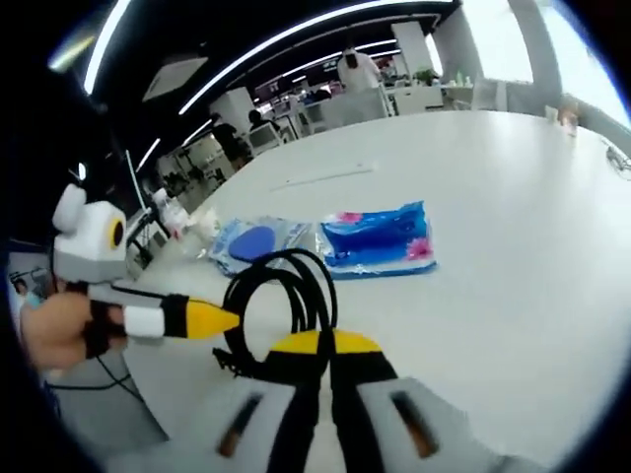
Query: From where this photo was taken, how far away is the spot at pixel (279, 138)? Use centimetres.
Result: Close to 259.8 cm.
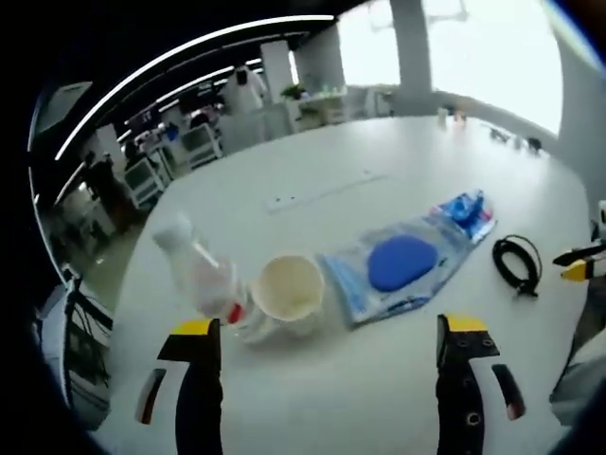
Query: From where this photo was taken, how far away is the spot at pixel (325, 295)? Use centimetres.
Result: Close to 25.7 cm.
